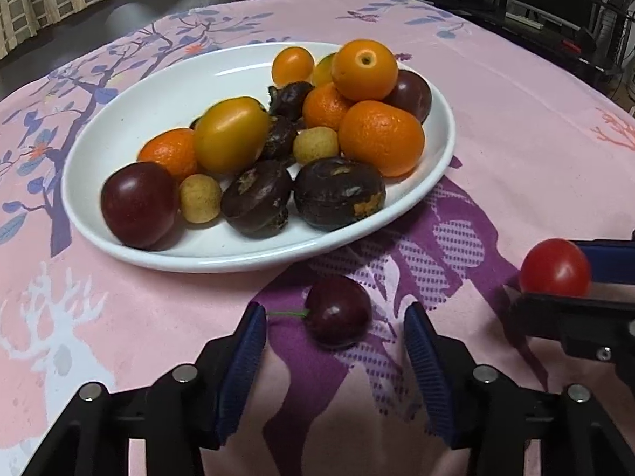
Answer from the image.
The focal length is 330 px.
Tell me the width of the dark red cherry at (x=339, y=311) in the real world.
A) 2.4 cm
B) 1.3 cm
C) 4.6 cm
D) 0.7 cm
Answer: A) 2.4 cm
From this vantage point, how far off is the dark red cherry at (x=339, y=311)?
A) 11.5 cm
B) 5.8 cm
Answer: A) 11.5 cm
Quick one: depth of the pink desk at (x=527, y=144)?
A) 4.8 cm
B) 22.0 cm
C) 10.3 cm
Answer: B) 22.0 cm
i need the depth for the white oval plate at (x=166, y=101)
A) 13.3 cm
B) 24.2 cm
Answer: B) 24.2 cm
